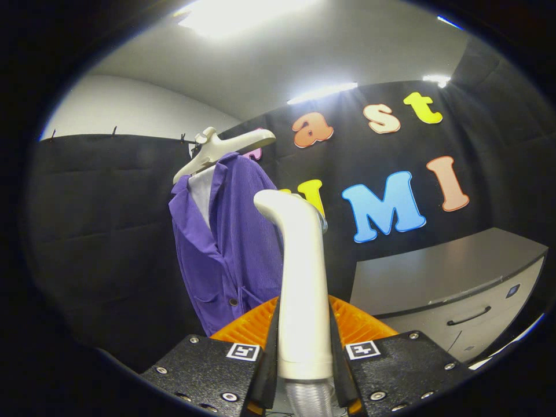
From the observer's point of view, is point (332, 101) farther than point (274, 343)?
Yes

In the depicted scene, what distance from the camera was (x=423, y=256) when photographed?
39.1cm

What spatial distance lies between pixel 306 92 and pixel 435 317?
3.25 m

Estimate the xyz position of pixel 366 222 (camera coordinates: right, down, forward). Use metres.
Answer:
(0.405, 0.073, 0.800)

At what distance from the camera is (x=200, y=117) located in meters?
2.26

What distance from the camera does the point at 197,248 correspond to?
0.41 metres

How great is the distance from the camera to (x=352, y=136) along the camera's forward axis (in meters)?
0.86

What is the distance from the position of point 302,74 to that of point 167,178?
2.36 m

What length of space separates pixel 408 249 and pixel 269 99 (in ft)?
9.96

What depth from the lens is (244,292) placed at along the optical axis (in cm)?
37.1

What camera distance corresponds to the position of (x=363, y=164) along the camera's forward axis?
32.38 inches

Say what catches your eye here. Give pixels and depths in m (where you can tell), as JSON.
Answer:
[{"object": "purple shirt", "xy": [232, 249], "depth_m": 0.399}, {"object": "hanger", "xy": [220, 149]}, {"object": "white garment steamer", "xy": [302, 278], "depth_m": 0.113}]

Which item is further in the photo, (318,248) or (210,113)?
(210,113)

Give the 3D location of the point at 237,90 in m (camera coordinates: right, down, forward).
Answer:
(-0.669, -1.995, 2.239)

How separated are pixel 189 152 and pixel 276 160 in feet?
2.52

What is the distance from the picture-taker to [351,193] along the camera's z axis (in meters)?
0.85

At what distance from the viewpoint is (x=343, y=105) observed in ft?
2.95

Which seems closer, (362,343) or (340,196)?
(362,343)
